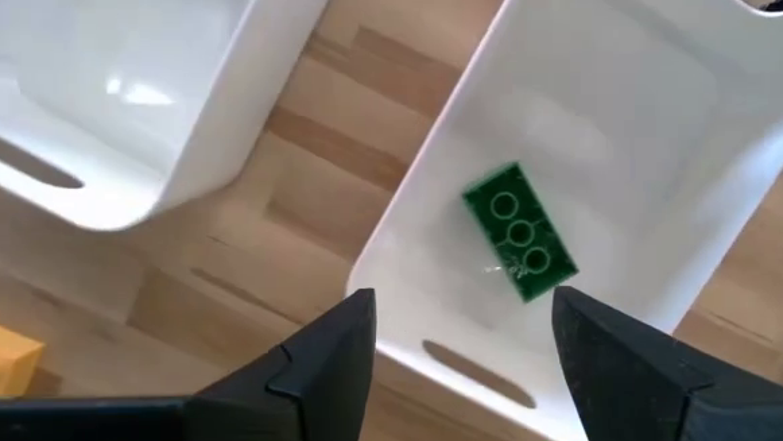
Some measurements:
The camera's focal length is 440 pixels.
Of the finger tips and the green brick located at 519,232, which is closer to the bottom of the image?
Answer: the finger tips
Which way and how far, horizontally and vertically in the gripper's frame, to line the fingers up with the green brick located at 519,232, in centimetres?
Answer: right by 3.6 cm, then down by 2.5 cm
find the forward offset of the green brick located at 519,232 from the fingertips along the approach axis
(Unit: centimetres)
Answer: 11.4 cm
